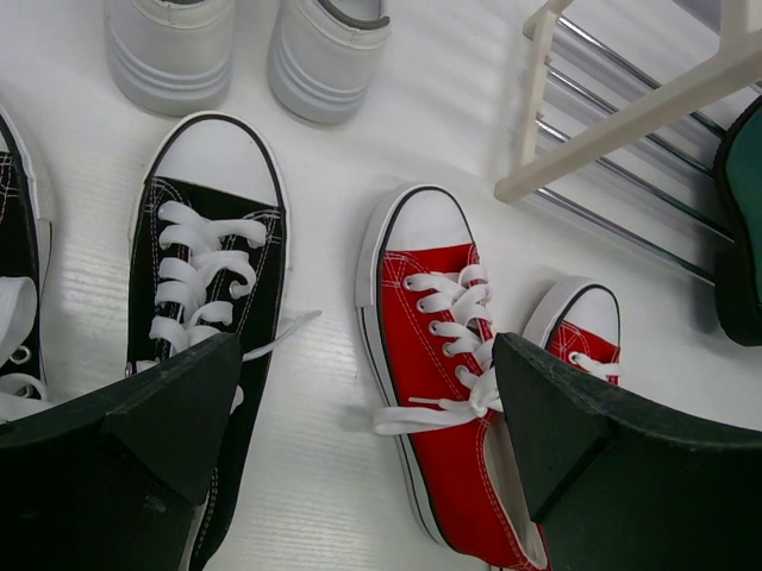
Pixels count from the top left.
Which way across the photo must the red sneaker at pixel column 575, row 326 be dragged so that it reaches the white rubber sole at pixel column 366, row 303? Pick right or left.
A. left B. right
A
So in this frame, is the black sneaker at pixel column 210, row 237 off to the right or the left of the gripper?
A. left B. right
A
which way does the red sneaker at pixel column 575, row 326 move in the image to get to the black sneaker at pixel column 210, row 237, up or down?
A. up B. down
A
